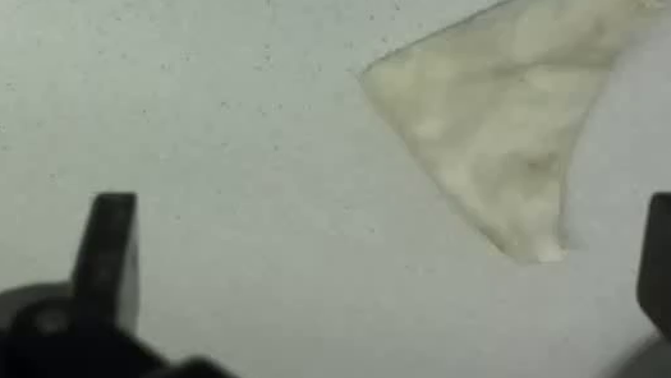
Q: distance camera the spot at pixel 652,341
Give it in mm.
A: The camera is separated from the spot at pixel 652,341 by 809 millimeters.
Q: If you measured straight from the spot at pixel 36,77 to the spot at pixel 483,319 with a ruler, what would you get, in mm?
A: Going straight from the spot at pixel 36,77 to the spot at pixel 483,319 covers 404 millimeters.
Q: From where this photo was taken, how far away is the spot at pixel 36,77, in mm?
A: From where the picture was taken, the spot at pixel 36,77 is about 629 millimeters away.
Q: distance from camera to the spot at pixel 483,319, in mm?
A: The z-distance from the camera to the spot at pixel 483,319 is 789 millimeters.
